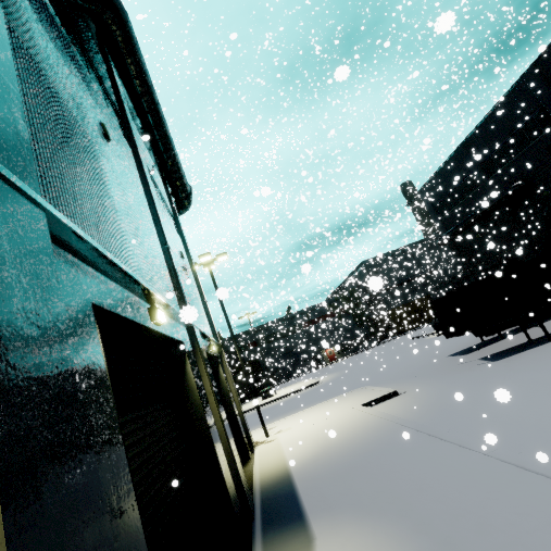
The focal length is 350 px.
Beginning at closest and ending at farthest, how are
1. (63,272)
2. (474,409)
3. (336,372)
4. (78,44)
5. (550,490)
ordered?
(63,272), (550,490), (78,44), (474,409), (336,372)

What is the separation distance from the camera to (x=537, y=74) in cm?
2321

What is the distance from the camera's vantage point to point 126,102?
12.4 metres

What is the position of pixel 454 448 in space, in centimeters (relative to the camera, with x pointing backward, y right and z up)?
(-823, 402, -389)

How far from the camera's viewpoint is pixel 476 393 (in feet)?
41.8

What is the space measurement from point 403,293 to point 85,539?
73.3 metres

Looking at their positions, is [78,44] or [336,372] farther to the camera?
[336,372]

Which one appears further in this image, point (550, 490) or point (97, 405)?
point (550, 490)

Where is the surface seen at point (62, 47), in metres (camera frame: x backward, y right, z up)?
(-6.21, -4.03, 4.31)

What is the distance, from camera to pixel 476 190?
105 feet

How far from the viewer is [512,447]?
25.9 feet

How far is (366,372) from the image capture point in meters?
31.5

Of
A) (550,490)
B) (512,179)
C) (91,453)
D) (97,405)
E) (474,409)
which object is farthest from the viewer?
(512,179)

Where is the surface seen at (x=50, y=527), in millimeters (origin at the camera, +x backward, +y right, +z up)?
(-1673, -1091, -1216)

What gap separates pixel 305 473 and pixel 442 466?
4175 mm

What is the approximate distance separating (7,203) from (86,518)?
6.56 ft

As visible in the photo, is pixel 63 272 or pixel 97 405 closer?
pixel 97 405

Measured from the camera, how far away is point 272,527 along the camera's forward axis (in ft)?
25.1

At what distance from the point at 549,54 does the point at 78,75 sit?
28092 millimetres

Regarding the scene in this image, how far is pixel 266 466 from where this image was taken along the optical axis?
12532 mm

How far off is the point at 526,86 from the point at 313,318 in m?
49.2

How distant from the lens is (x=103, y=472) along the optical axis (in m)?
2.75

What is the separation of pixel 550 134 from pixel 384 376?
65.4 feet
